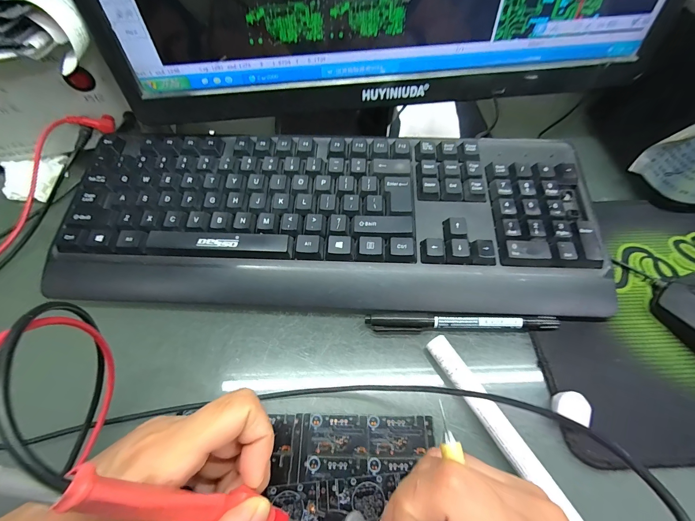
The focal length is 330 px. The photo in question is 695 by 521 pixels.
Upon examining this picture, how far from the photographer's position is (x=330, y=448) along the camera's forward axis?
20.8 cm

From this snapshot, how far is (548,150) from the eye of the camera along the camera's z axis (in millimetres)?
299

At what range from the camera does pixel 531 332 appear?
0.25m

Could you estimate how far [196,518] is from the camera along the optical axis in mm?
137

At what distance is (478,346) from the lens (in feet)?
0.80

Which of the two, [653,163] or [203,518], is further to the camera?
[653,163]

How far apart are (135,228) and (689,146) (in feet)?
1.49

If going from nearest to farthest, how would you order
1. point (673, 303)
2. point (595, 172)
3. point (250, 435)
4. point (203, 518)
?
1. point (203, 518)
2. point (250, 435)
3. point (673, 303)
4. point (595, 172)

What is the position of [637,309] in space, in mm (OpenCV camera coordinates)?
(226, 38, 256)

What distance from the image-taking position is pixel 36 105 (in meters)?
0.33

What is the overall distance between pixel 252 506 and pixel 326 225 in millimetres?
184

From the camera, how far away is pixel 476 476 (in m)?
0.13

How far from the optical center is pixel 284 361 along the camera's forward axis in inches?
9.21

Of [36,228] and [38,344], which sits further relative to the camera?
[38,344]

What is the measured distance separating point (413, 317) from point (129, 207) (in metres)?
0.25

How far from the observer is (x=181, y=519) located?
0.13 meters

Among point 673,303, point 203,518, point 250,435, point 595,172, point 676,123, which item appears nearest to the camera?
point 203,518

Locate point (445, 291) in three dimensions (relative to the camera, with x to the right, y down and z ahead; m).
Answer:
(0.074, 0.023, 0.250)

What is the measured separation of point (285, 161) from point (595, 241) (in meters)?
0.26

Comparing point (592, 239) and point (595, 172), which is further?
point (595, 172)

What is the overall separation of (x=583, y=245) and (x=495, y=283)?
0.07 m

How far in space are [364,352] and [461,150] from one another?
19.3 centimetres

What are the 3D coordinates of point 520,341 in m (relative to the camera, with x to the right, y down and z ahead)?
(0.129, 0.061, 0.246)
